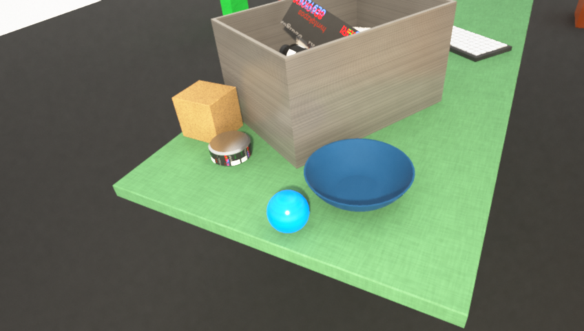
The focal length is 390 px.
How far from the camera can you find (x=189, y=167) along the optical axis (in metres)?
0.78

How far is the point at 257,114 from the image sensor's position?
31.79 inches

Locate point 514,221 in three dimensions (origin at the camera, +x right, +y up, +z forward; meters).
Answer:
(0.845, -0.213, 1.471)

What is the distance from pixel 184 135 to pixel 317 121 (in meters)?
0.33

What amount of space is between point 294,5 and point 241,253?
3.145 feet

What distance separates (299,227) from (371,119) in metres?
0.32

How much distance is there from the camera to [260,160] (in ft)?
2.55

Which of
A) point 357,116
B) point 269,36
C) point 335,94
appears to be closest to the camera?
point 335,94

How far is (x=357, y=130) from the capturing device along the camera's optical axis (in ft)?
2.58

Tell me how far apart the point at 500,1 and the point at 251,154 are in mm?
1207

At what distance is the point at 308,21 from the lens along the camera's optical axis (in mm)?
782

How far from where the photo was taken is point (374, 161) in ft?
2.32

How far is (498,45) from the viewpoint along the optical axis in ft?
3.51

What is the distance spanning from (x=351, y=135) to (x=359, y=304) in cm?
70.2

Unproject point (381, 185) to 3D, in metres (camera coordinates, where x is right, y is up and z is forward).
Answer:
(0.157, -0.034, 0.677)

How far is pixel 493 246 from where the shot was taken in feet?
4.56

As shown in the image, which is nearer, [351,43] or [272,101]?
[351,43]

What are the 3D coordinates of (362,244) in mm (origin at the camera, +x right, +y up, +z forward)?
(106, -118, 582)

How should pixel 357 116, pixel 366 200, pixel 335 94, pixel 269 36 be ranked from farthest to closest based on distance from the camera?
pixel 269 36 > pixel 357 116 > pixel 335 94 > pixel 366 200

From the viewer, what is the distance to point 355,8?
3.285 feet

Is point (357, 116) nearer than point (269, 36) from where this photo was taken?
Yes

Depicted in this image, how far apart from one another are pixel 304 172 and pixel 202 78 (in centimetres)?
233.5
